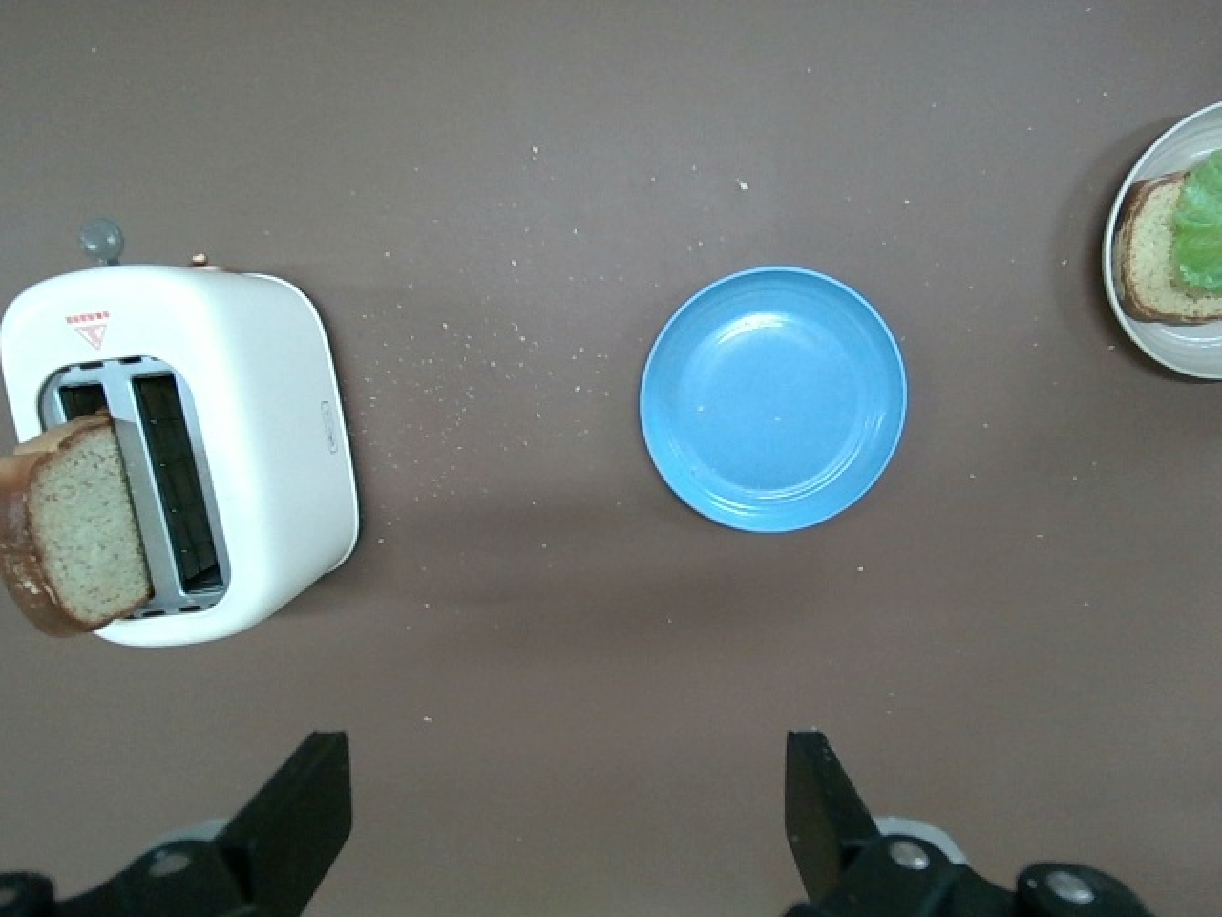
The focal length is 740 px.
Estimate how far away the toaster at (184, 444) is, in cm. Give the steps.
Real size ≈ 21.4 cm
Edge pixels: (145, 266), (227, 635)
Apparent size = √((227 - 145)² + (635 - 266)²) = 378 px
Depth = focal length × real size / apparent size = 740 × 21.4 / 378 = 41.9 cm
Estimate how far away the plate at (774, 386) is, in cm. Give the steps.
Real size ≈ 19.8 cm
Edge pixels: (640, 400), (905, 400)
Apparent size = 905 - 640 = 265 px
Depth = focal length × real size / apparent size = 740 × 19.8 / 265 = 55.3 cm
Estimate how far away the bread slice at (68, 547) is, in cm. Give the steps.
Real size ≈ 10.2 cm
Edge pixels: (42, 436), (88, 629)
Apparent size = √((88 - 42)² + (629 - 436)²) = 198 px
Depth = focal length × real size / apparent size = 740 × 10.2 / 198 = 38.1 cm
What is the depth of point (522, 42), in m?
0.526
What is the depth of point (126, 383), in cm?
41.0
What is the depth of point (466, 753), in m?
0.625
